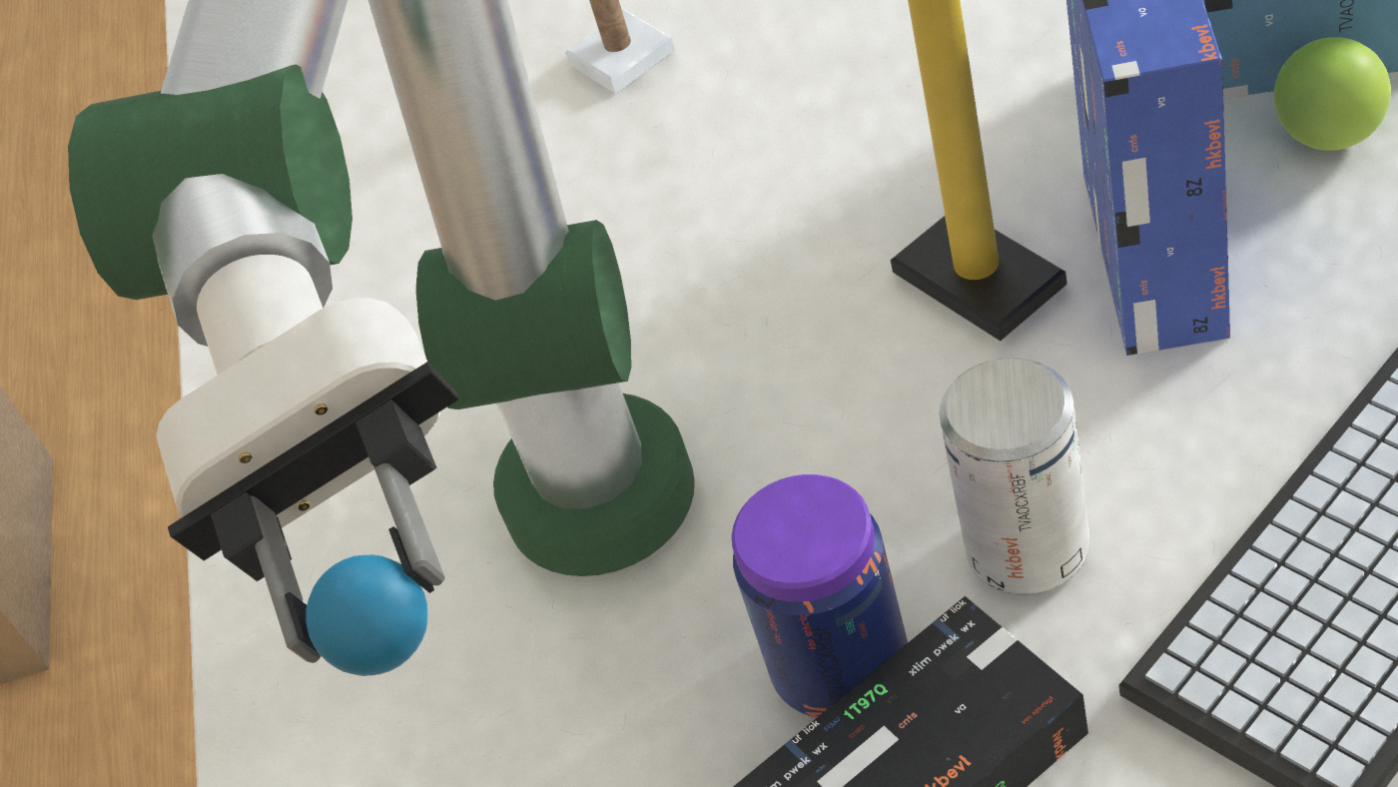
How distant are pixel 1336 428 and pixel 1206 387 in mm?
81

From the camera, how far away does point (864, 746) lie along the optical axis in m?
1.00

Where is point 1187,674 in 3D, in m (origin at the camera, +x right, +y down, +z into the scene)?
(0.241, 0.139, 1.016)

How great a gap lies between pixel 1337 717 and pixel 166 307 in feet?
6.68

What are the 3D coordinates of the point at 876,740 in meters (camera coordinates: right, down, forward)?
(0.086, 0.169, 1.004)

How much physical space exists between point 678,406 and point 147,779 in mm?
1243

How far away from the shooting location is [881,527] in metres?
1.13

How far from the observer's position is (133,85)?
120.78 inches

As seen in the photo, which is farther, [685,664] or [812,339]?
[812,339]

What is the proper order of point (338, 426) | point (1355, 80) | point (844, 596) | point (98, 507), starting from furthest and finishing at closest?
1. point (98, 507)
2. point (1355, 80)
3. point (844, 596)
4. point (338, 426)

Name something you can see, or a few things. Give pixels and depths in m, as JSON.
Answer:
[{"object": "ball", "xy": [366, 615], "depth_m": 0.709}, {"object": "jar", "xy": [816, 588], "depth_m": 0.973}]

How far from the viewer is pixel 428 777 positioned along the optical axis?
3.578 ft

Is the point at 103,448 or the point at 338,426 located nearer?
the point at 338,426

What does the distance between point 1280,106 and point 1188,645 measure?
14.59 inches

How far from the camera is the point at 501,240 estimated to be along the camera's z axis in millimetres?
1015

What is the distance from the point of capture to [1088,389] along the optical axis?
1165 mm

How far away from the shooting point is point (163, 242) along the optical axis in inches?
32.81

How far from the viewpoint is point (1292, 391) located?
1.13 m
